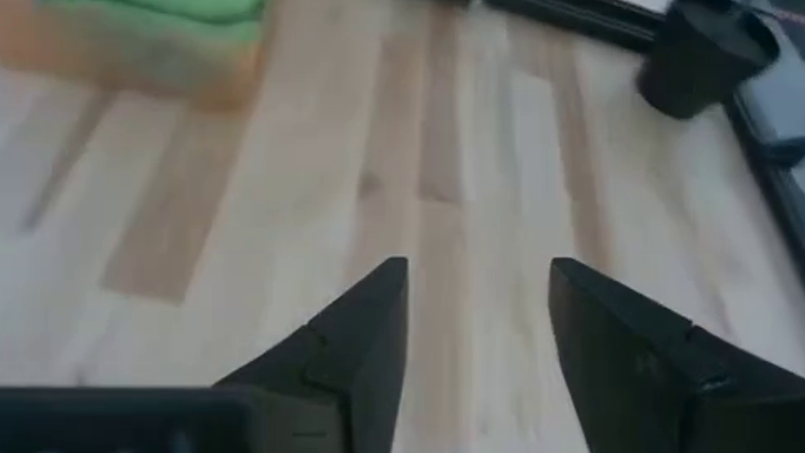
<question>With 60 centimetres more along my pointing direction, would I still be short of the tray at (109, 47)?</question>
<answer>no</answer>
<question>Give the two-axis move, ignoring depth, that centers the gripper on the tray at (109, 47). Measure in centimeters.</question>
<answer>Needs 22.2 centimetres to the left and 1.5 centimetres up to point at the tray at (109, 47).</answer>
